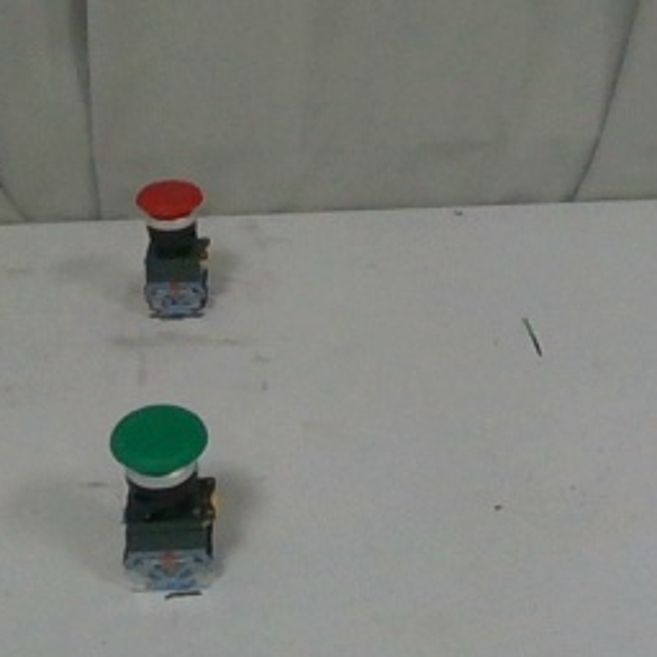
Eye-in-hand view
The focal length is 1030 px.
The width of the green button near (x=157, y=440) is 3.6 centimetres.
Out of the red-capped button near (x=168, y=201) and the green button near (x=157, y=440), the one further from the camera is the red-capped button.
